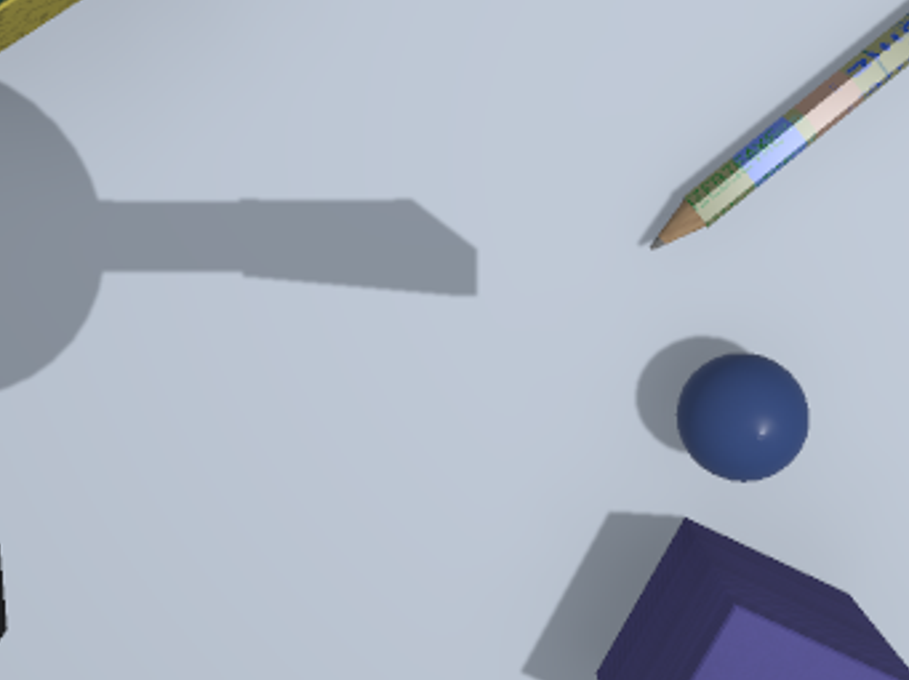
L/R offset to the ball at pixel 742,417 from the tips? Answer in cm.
About 5.5 centimetres right, I think.
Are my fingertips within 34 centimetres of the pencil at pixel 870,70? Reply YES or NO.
YES
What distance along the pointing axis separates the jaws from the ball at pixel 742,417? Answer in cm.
10.7 centimetres.
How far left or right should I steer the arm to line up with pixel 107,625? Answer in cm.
Roughly 8.4 centimetres left for pixel 107,625.
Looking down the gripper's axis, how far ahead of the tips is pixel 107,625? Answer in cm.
That'd be 13.6 centimetres.
